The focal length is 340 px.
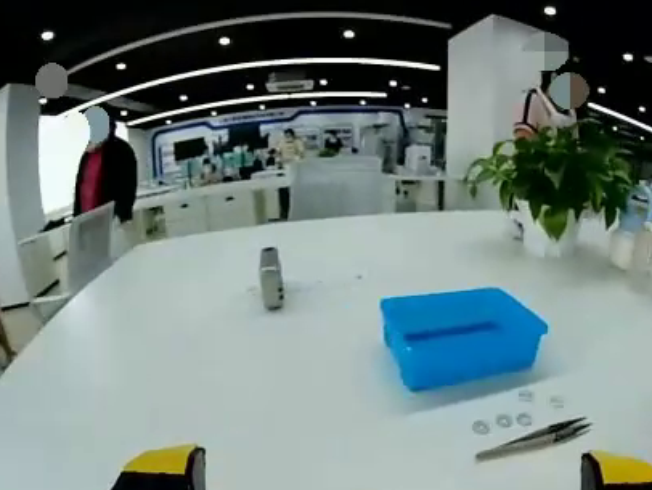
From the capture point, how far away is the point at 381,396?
312 mm

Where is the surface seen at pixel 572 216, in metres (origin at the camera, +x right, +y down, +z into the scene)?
(0.519, -0.079, 0.585)

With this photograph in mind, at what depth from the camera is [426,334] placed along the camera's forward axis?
403 mm

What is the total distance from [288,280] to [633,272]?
0.698 m

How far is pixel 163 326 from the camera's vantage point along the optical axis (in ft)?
1.621

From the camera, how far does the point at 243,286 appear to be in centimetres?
62.7

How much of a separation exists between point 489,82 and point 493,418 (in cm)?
320.0

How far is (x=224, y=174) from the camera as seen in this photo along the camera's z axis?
5267 millimetres

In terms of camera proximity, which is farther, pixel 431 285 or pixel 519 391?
pixel 431 285

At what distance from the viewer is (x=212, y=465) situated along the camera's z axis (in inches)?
9.43

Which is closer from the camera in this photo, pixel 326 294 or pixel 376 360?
pixel 376 360

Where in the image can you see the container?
(460, 336)

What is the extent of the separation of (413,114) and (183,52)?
3.529 m

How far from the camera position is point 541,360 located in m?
0.324

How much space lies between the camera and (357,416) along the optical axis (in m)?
0.288

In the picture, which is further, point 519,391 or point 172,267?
point 172,267

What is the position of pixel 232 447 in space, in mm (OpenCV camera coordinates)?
(-94, 177, 261)

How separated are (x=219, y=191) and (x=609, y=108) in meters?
5.318
